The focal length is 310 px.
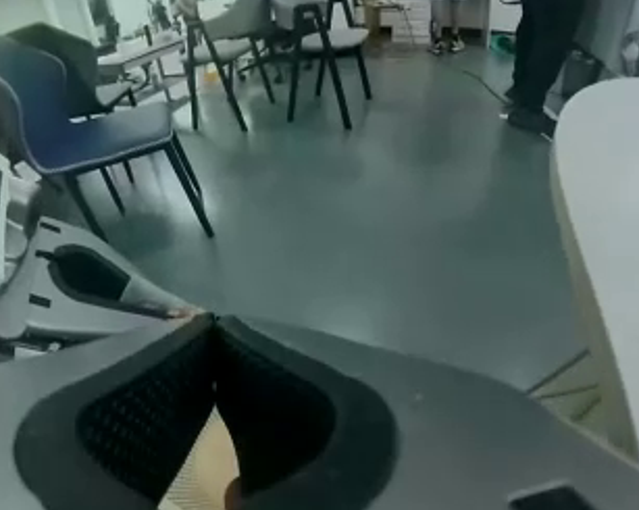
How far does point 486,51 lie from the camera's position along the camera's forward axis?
2.74 m

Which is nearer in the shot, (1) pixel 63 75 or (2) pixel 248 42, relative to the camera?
(1) pixel 63 75

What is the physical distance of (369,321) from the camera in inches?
34.79

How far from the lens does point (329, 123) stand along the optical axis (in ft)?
5.49

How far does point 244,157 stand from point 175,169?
68.0 cm

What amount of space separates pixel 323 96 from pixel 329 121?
402 millimetres

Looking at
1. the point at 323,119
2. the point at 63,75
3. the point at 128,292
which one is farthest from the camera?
the point at 323,119

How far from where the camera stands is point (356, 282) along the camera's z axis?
3.185ft

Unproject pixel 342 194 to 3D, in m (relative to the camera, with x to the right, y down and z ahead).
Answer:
(0.093, -0.228, 1.244)

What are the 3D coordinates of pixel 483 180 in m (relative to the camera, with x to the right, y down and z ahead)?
(0.691, -0.271, 1.299)

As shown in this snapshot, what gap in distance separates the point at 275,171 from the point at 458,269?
0.81m

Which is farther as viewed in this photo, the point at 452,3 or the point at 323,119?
the point at 452,3

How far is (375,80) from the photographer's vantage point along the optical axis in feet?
7.14

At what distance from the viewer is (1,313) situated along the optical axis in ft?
0.33

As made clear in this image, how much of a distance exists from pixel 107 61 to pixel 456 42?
3220mm

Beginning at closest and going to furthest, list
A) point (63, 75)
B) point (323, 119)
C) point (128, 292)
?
1. point (128, 292)
2. point (63, 75)
3. point (323, 119)

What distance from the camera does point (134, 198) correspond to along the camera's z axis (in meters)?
1.23

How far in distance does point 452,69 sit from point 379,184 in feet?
5.83

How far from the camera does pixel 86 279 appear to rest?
17.8 cm

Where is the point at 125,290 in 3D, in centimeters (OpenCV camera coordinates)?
(-13.0, 3.1, 19.6)

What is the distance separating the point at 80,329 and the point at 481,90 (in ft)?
8.24

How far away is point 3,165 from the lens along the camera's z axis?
103 mm
